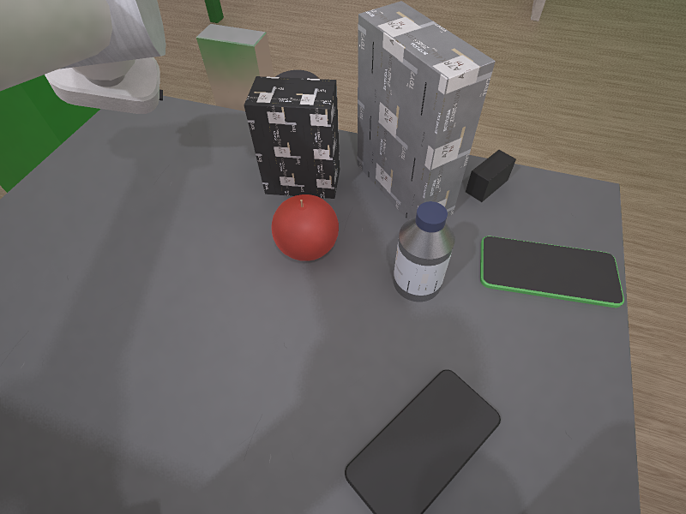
Prompt: Depth-wise, the phone at pixel column 550, row 271 or the spot at pixel column 661, row 156: which comes first?
Response: Going with the phone at pixel column 550, row 271.

Prompt: Could you tell me how far apart the bottle at pixel column 423, row 253 and the box at pixel column 295, row 134 really are? Answer in cm.
Response: I'd say 22.1 cm.

Prompt: For the box at pixel column 295, row 134 and the spot at pixel column 538, row 48, whose distance to the camera is larger?
Response: The spot at pixel column 538, row 48, I'd say.

Prompt: Depth comparison between the spot at pixel column 628, row 121 and the spot at pixel column 89, row 69: which is farther?
Response: Farther: the spot at pixel column 628, row 121

Prompt: Depth to the bottle at pixel column 423, row 253, please. Answer in cm.
Response: Somewhere near 43.0 cm.

Prompt: How far away does the spot at pixel column 447, row 409 sit from the point where this was shot? Answer in cm.
Response: It's roughly 41.8 cm from the lens.

Prompt: Judge whether the spot at pixel column 80, row 98 lies more than 80 cm away from the camera. Answer yes or no.
Response: no

Prompt: Quick one: depth of the spot at pixel column 276, row 90? Answer in cm.
Response: It's about 50.9 cm away.

